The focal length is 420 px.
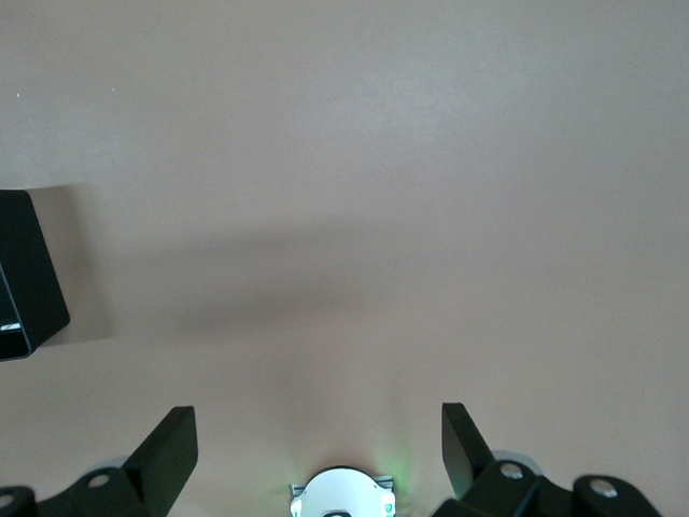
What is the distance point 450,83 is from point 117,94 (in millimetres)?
480

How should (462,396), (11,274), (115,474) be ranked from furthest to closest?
(462,396)
(11,274)
(115,474)

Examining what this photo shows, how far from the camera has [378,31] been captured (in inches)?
22.58

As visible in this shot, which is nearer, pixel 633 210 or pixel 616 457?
pixel 633 210

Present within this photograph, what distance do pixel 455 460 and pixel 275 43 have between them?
593mm

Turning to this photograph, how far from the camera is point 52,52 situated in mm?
587

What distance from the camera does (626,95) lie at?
1.926 ft

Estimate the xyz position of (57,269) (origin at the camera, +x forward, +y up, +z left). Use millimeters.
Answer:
(664, -15, 466)

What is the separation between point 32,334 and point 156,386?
206 mm

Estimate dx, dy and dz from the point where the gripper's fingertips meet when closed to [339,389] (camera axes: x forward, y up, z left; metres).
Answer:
(0.543, -0.160, 0.002)

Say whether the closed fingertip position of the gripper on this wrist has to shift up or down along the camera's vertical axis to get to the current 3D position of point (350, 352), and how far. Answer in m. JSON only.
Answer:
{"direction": "down", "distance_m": 0.093}

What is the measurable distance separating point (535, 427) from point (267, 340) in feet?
1.592

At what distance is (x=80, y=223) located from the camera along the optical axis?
64.6cm

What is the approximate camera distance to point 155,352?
69.7 centimetres

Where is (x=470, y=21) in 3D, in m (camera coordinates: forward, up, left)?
(0.568, 0.329, -0.170)

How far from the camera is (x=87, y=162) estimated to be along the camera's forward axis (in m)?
0.623

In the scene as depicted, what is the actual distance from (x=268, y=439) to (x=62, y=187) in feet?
1.743

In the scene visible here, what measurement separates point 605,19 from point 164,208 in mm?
686

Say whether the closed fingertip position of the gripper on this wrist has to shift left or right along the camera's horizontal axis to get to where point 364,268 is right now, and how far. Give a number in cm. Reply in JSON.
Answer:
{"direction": "right", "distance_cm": 3.8}

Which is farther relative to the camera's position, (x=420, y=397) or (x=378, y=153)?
(x=420, y=397)

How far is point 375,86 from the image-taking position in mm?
591

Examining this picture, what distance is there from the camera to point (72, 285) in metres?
0.671

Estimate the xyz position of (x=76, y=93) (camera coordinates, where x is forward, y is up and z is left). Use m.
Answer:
(0.600, 0.243, 0.393)

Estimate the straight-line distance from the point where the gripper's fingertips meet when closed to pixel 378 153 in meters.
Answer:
0.502

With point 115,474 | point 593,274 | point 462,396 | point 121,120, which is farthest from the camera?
point 462,396

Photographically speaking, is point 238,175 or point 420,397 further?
point 420,397

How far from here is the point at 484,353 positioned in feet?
2.252
